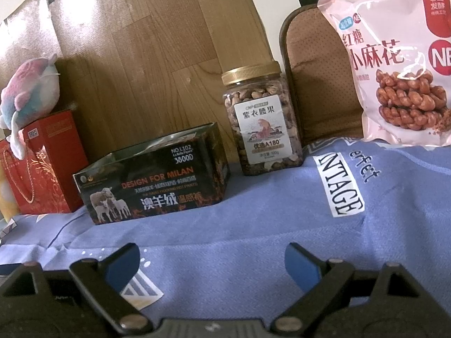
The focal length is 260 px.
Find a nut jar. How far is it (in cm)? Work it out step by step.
Position in the image: (257, 102)
Edges: (231, 126), (294, 110)
Size in pixels = √((294 − 231)² + (126 − 110)²) = 65 px
True size ≈ 8.9 cm
Depth = focal length × true size ÷ size in pixels = 260 × 8.9 ÷ 65 = 35.6 cm
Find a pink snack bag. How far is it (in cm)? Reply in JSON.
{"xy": [398, 31], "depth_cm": 21.4}
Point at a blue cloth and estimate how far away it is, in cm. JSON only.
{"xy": [429, 216], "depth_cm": 14.7}
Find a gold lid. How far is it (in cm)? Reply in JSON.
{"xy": [242, 73], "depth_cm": 33.5}
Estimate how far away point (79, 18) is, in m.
0.409
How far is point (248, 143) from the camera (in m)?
0.353
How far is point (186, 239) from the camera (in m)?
0.251
